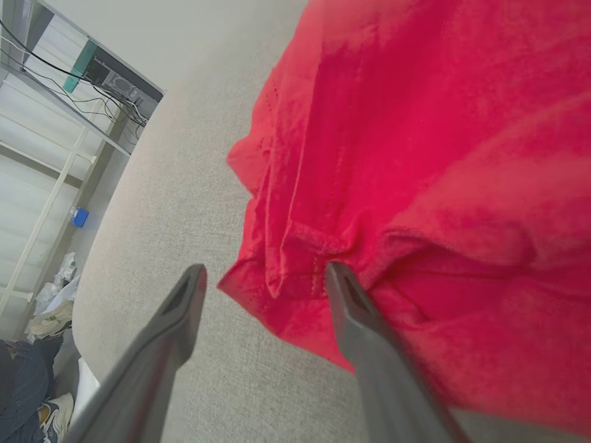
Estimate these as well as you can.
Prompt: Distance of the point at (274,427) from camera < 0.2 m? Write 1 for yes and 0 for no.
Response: 1

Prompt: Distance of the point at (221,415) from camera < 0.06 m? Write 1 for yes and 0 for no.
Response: 0

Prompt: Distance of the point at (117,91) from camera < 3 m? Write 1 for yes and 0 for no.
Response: 1

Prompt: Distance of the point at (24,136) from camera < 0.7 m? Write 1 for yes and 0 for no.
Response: 0

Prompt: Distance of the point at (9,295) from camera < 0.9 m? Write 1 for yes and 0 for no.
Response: 0

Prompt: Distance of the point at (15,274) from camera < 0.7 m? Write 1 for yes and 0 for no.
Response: 0

